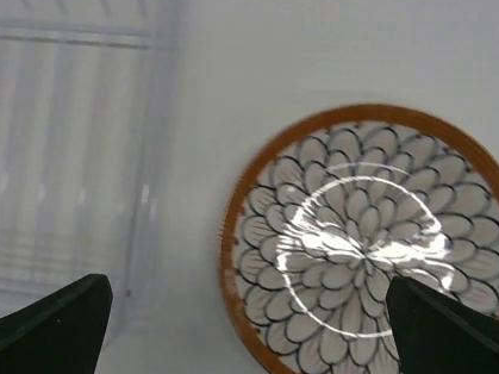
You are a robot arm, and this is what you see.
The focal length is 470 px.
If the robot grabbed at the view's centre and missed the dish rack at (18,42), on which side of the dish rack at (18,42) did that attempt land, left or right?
right
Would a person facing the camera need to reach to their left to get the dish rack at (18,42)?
no
